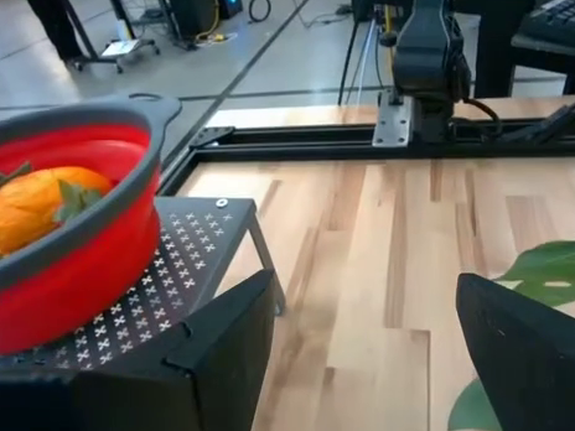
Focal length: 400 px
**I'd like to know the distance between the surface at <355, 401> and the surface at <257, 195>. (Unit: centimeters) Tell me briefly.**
Between the surface at <355, 401> and the surface at <257, 195>, the distance is 31.6cm.

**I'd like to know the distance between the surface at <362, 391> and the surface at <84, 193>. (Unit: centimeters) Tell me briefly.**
Between the surface at <362, 391> and the surface at <84, 193>, the distance is 25.0cm.

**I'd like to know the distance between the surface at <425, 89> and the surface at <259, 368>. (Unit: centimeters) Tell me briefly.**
Between the surface at <425, 89> and the surface at <259, 368>, the distance is 46.3cm.

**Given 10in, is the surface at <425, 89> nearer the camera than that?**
nope

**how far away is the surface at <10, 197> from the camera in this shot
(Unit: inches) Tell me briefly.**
In this image, the depth of the surface at <10, 197> is roughly 10.8in.

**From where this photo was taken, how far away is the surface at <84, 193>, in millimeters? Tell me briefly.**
From the viewpoint of this photo, the surface at <84, 193> is 268mm away.

